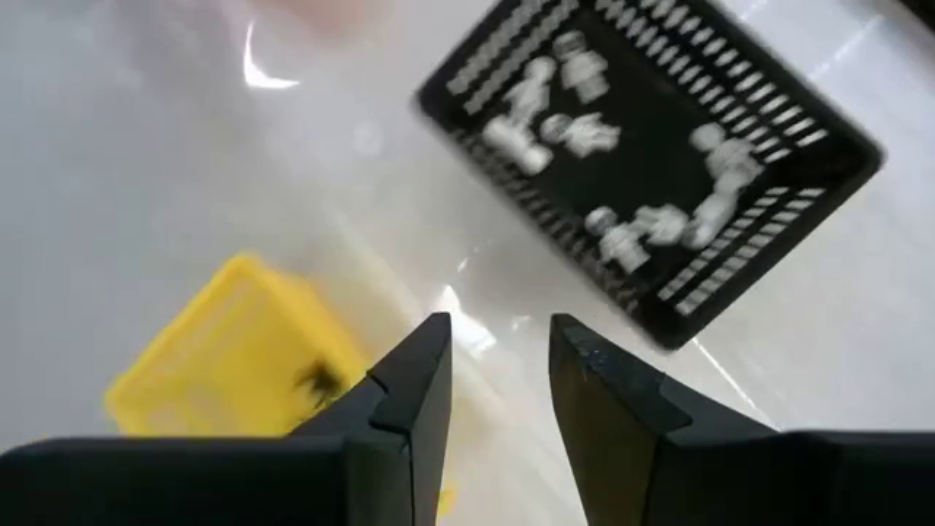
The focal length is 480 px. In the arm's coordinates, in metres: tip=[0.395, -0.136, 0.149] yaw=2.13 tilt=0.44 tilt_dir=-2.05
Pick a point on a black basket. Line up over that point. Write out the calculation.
Black basket: at (643, 161)
Going straight down, the gripper lands at: (550, 301)
Gap right in the image ≈ 0.046 m
Gap up in the image ≈ 0.072 m
Image right, in the arm's axes = (cos(yaw), sin(yaw)) = (cos(2.13), sin(2.13)) = (-0.531, 0.848)
Image up, in the arm's axes = (-sin(yaw), cos(yaw)) = (-0.848, -0.531)
Move = gap right × image right + gap up × image up = 0.046 × (-0.531, 0.848) + 0.072 × (-0.848, -0.531) = (-0.085, 0.001) m
New position = tip + move = (0.395, -0.136) + (-0.085, 0.001) = (0.310, -0.135) m
Length of the move = √((-0.085)² + 0.001²) = 0.085 m
Already lined up (within 0.02 m)? 0.085 ≥ 0.02, so no
